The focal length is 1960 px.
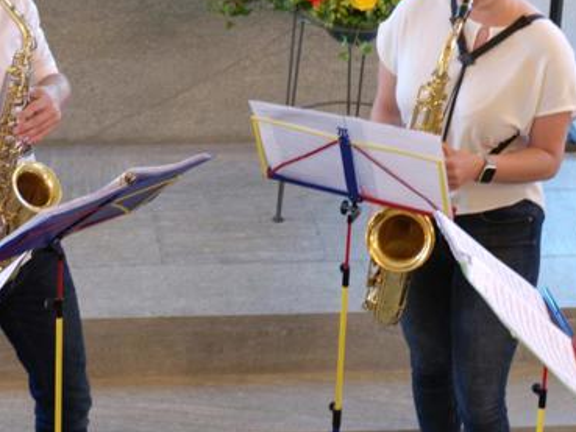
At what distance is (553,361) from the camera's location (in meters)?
3.71

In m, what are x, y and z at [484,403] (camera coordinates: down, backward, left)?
(0.45, -4.70, -0.47)

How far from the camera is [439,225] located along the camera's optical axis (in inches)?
165

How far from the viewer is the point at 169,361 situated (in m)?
5.53

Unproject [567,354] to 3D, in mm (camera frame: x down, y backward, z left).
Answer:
(269, -3819, -541)

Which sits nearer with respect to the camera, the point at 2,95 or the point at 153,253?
the point at 2,95

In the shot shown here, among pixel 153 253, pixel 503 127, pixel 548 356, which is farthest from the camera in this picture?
pixel 153 253

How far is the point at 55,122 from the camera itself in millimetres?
4277

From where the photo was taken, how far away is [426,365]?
15.8 ft

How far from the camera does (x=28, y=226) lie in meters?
3.84

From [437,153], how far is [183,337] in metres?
1.64

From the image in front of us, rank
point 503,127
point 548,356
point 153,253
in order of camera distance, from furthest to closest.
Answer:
point 153,253 → point 503,127 → point 548,356

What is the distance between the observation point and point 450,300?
4699 millimetres

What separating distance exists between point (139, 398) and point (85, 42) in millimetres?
1422

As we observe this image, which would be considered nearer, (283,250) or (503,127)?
(503,127)

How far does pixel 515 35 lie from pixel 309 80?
2.17 m

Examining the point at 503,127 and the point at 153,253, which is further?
the point at 153,253

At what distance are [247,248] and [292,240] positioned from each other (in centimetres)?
15

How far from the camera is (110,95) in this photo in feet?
21.0

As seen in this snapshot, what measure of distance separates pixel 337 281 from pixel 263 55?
1077mm

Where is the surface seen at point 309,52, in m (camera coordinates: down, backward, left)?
(-0.54, -6.50, -0.07)

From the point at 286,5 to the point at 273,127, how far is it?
1.56 m

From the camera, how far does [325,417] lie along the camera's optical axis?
5.39 metres
